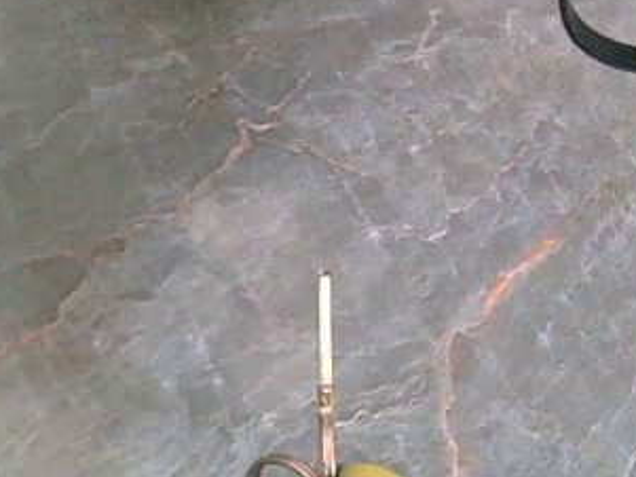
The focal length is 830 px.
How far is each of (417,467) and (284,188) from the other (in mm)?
92

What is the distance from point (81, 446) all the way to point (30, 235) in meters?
0.052

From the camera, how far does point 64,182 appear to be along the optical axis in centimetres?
21.0

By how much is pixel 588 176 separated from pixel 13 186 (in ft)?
0.758

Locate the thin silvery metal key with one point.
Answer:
[324,372]

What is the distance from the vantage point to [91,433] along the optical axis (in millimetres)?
196

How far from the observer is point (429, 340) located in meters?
0.265

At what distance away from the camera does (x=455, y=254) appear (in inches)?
11.11

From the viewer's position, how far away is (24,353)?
0.193m

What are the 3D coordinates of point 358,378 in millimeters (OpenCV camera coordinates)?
(12, 41, 245)

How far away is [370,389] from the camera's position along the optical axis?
0.246m

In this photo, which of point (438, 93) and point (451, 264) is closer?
point (451, 264)

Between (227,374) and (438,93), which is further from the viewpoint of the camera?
(438,93)

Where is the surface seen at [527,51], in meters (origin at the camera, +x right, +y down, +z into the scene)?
(0.086, -0.077, 0.340)

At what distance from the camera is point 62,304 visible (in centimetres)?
20.1

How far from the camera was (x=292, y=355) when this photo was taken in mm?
234

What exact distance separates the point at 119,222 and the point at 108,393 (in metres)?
0.044

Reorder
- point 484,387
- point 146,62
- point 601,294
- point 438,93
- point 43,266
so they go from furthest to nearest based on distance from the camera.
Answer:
point 601,294
point 438,93
point 484,387
point 146,62
point 43,266
